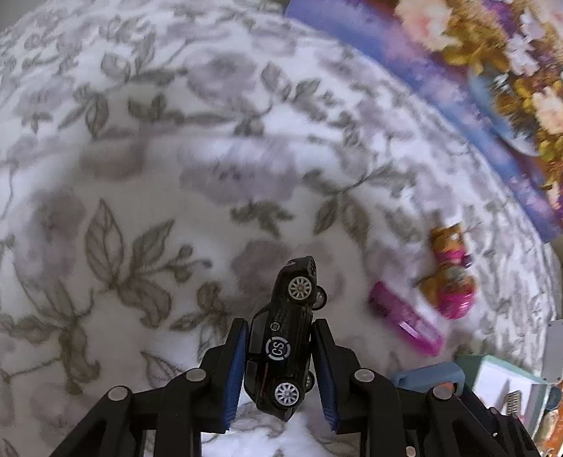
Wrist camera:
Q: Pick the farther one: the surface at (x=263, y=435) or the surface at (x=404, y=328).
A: the surface at (x=404, y=328)
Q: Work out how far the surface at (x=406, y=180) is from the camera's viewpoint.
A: 19.2cm
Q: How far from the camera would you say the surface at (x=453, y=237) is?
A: 18.3cm
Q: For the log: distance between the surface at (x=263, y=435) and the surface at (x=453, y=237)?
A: 20.1cm
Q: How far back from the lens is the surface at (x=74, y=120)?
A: 13.8cm
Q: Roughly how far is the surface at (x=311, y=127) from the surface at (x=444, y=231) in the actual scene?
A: 13.5cm
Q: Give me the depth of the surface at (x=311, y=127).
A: 19.1cm
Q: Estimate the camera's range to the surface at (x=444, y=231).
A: 18.5cm
